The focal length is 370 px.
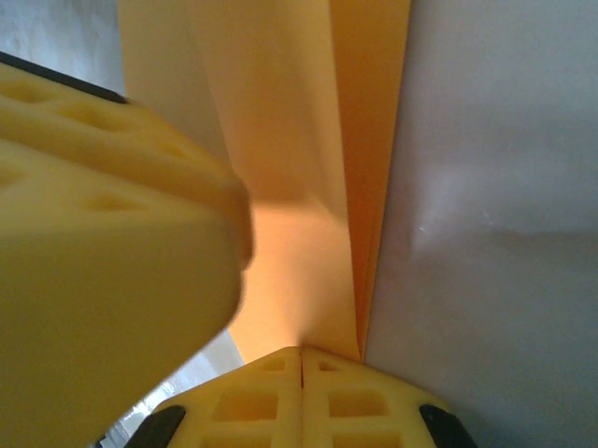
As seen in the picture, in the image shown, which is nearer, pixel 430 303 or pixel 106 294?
pixel 106 294

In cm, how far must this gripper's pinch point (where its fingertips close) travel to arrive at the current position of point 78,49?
14.2

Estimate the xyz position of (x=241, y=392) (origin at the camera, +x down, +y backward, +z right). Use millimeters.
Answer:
(32, -71, -11)

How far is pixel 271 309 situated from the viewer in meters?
0.093

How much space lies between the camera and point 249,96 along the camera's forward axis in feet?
0.254

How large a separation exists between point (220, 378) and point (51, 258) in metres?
0.053

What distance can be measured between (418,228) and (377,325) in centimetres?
2.4

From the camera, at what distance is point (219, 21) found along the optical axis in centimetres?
7.6

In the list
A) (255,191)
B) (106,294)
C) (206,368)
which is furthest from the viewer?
(206,368)

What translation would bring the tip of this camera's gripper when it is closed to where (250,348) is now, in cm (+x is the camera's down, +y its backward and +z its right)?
(0.0, -1.3, -1.5)

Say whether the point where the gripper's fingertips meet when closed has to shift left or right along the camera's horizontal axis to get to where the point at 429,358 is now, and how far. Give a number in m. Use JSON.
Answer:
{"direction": "right", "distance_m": 0.023}

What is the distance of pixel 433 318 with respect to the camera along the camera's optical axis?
0.065 meters

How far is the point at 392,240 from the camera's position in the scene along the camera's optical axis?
6.6cm

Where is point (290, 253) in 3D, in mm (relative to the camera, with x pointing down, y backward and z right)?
(6, -82, -2)

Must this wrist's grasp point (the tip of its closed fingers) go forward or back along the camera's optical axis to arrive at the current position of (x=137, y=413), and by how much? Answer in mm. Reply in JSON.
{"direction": "forward", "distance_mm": 139}

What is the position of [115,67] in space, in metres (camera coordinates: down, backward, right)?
(-0.054, -0.122, -0.062)

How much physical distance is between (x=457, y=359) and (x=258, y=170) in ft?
0.179

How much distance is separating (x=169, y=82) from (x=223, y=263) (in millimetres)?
71

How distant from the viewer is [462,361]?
0.206ft

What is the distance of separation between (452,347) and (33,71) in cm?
8.9

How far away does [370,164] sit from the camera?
6.3 cm

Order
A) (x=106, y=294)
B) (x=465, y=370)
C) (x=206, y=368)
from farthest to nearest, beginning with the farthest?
(x=206, y=368) > (x=465, y=370) > (x=106, y=294)

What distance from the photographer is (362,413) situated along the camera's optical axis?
0.072 meters

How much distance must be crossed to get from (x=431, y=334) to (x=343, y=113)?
1.66 inches

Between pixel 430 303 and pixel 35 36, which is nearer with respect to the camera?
pixel 430 303

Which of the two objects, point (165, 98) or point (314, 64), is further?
point (165, 98)

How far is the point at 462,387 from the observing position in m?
0.064
